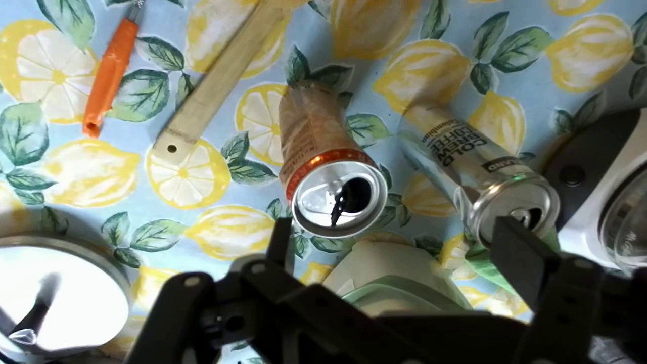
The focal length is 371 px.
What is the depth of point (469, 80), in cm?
34.3
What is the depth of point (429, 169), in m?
0.291
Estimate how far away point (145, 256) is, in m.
0.379
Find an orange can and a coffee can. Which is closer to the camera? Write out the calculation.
Orange can: pixel (325, 152), depth: about 19.5 cm
Coffee can: pixel (475, 157), depth: about 24.8 cm
Depths: 19.5 < 24.8
Answer: orange can
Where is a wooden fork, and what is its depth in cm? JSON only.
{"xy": [218, 83], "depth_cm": 29.9}
